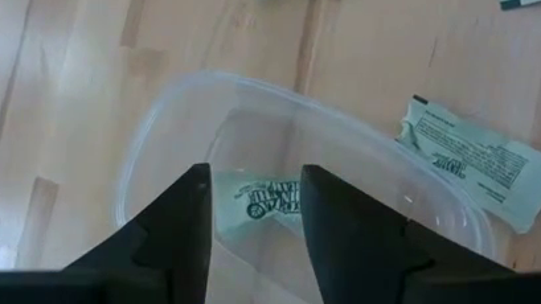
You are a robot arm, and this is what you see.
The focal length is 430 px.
Query: How far in the gripper's pointing direction does the packet located at x=509, y=176 lie beyond the fingertips?
Result: 54 millimetres
Query: left or right for the packet located at x=509, y=176
Result: right
